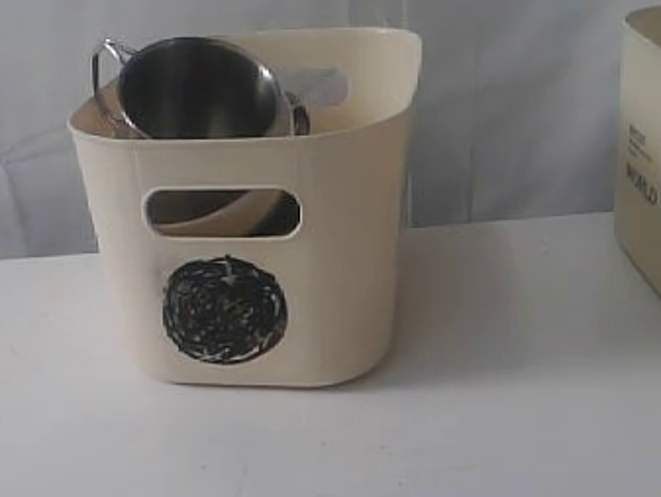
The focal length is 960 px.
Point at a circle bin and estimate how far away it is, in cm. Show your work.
Location: (289, 309)
Edge pixels: (89, 207), (401, 207)
Apparent size = 401 - 89 = 312 px
Actual size ≈ 15.8 cm
Distance = focal length · actual size / apparent size = 960 · 15.8 / 312 = 48.6 cm
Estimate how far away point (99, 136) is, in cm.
50.2
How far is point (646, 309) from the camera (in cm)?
57.0
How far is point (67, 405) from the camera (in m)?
0.535
